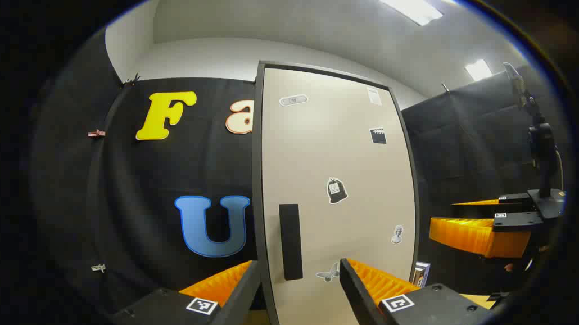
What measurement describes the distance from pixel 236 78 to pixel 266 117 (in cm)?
90.2

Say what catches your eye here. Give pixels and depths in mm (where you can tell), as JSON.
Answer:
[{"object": "small box", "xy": [421, 273]}, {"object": "black vertical handle", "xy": [290, 242], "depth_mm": 292}]

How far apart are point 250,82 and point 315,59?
0.866 meters

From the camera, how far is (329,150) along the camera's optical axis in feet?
1.156

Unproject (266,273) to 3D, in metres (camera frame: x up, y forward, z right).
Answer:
(-0.232, 0.272, -0.046)

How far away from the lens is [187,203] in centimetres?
65.9

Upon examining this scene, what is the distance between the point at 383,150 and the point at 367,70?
1936 mm

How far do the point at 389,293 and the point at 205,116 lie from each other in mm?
964

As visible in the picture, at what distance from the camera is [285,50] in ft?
4.510

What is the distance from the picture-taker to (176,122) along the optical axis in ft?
2.427

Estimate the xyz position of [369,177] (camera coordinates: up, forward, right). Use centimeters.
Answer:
(-3.3, 35.0, 16.7)

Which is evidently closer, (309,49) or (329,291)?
(329,291)

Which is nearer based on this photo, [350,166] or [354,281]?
[354,281]

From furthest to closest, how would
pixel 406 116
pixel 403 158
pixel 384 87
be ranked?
pixel 406 116, pixel 384 87, pixel 403 158

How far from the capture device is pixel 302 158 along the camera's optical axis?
1.112 feet

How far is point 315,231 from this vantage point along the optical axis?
1.001 ft

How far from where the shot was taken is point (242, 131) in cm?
87.4

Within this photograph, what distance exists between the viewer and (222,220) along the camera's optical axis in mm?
688
